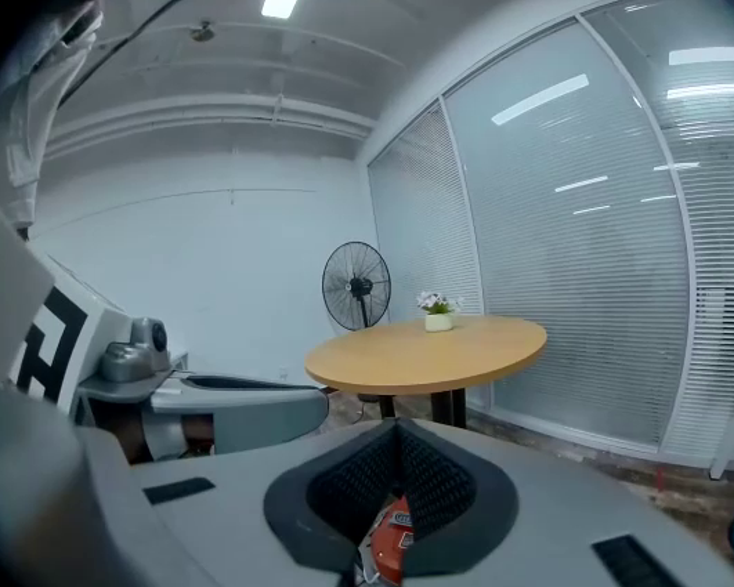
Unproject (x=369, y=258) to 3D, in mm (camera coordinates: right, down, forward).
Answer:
(23, -315, 1896)

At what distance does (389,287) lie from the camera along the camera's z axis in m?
1.904

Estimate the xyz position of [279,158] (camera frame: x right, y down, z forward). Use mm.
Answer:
(-910, -1382, 1928)

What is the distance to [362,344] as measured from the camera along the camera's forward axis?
0.864 meters

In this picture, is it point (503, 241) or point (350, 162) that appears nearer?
point (503, 241)

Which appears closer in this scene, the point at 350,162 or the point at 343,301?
the point at 343,301

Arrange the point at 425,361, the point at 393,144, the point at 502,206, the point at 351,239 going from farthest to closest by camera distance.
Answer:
the point at 351,239 > the point at 393,144 > the point at 502,206 > the point at 425,361

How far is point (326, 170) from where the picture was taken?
2.154 meters

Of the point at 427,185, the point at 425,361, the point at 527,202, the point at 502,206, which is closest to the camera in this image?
the point at 425,361

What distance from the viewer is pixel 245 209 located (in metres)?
1.774

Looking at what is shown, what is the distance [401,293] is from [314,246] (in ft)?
3.178

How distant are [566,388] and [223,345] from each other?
2462 mm

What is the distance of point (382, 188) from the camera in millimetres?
2008

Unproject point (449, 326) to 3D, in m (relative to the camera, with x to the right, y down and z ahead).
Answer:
(0.365, 0.144, 0.860)

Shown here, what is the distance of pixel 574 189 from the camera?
0.653m

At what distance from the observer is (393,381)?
1.425 ft

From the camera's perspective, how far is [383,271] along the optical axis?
6.354 ft

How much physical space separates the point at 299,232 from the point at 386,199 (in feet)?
2.943

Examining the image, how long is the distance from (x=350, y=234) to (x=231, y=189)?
48.72 inches

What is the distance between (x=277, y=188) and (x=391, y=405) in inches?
83.00

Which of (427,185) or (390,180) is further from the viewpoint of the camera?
(390,180)

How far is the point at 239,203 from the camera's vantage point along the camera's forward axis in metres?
1.754

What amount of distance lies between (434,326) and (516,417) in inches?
36.17
